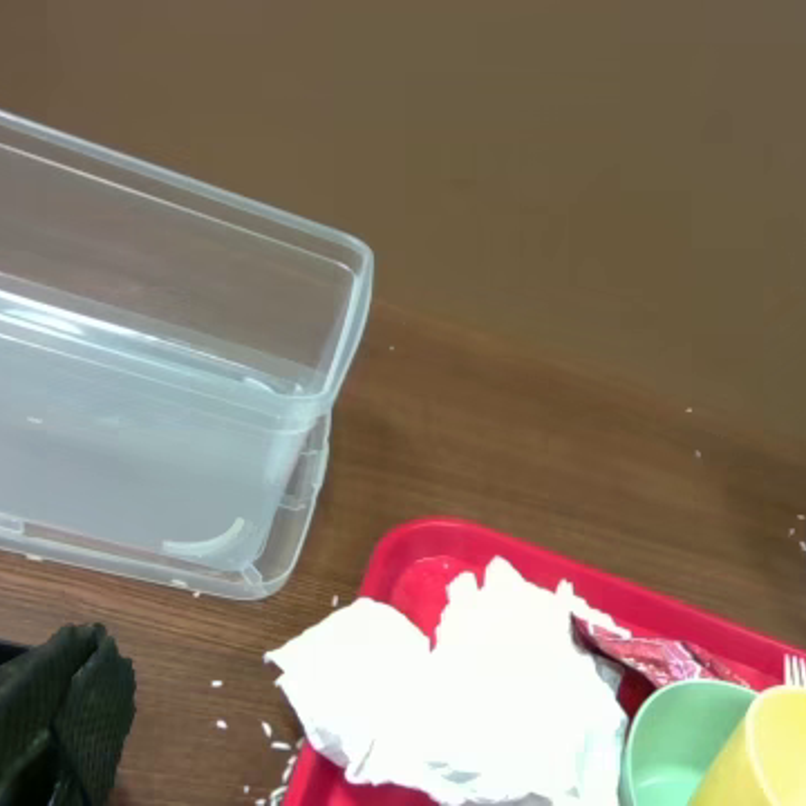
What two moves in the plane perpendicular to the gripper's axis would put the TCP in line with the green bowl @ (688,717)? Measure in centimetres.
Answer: 8.7cm to the right; 17.4cm down
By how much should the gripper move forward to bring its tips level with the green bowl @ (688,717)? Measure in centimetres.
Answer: 14.0cm
